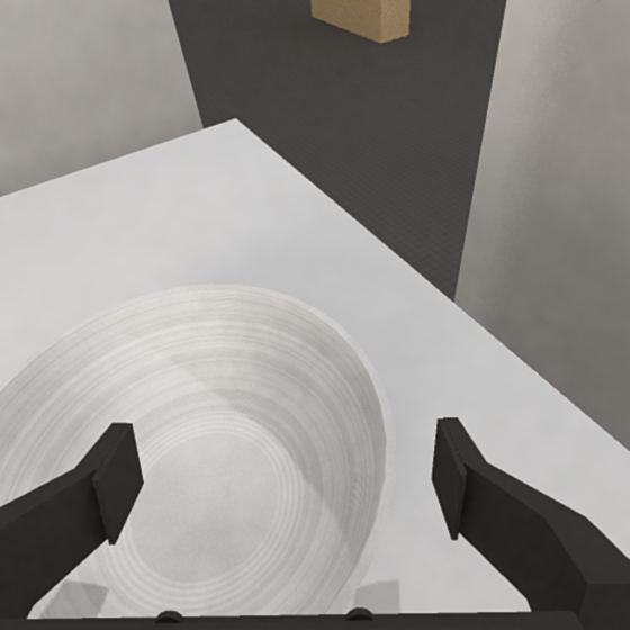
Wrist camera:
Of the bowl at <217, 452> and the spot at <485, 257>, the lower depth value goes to the bowl at <217, 452>.
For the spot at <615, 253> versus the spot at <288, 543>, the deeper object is the spot at <615, 253>.
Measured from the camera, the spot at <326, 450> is 7.4 inches away.
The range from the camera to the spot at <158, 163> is 15.6 inches.
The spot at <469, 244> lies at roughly 30.6 inches from the camera.
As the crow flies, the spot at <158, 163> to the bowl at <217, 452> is 11.3 inches.
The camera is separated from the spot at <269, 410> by 8.2 inches.
